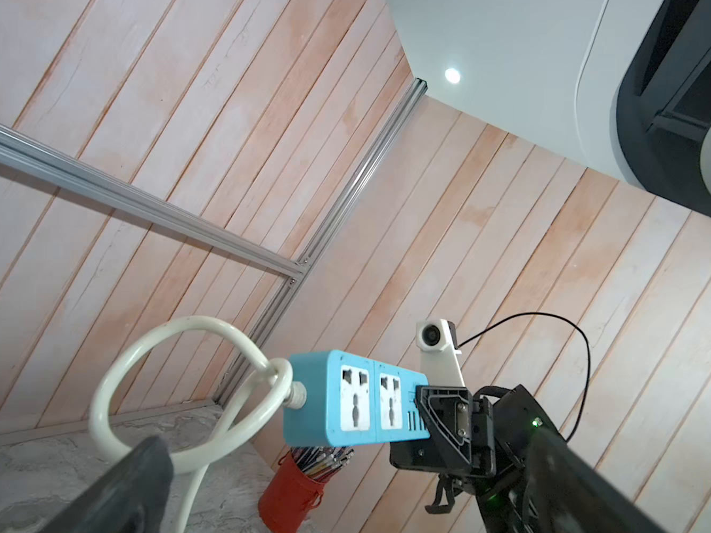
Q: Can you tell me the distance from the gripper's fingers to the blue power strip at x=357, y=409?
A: The fingertips are 120 millimeters from the blue power strip at x=357, y=409.
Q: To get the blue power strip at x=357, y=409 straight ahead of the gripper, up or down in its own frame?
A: For pointing at the blue power strip at x=357, y=409, the required vertical shift in the gripper's own frame is down.
